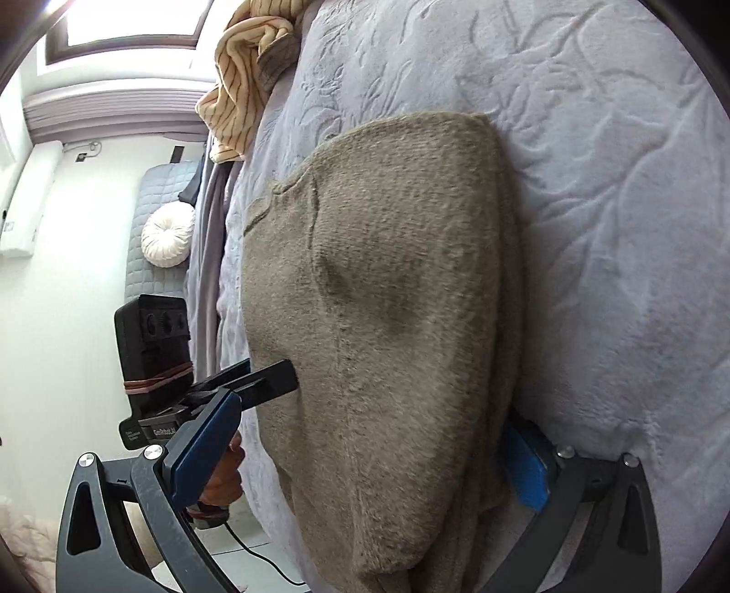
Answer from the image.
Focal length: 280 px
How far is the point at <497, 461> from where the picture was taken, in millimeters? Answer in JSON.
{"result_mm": 80}
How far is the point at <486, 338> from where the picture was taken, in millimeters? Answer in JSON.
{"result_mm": 71}
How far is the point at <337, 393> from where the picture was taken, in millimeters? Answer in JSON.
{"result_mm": 119}
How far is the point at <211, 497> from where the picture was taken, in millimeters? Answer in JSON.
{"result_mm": 166}
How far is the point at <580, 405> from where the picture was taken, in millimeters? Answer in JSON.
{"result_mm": 58}
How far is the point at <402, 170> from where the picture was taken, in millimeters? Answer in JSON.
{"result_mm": 86}
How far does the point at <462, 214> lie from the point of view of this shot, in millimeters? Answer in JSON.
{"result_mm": 71}
